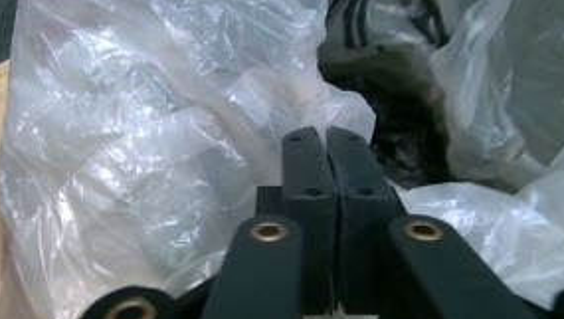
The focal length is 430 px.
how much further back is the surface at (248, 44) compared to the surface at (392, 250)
8.9 centimetres
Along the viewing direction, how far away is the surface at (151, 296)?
6.2 centimetres
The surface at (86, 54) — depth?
16.4 centimetres
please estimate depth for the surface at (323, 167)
9.2 centimetres
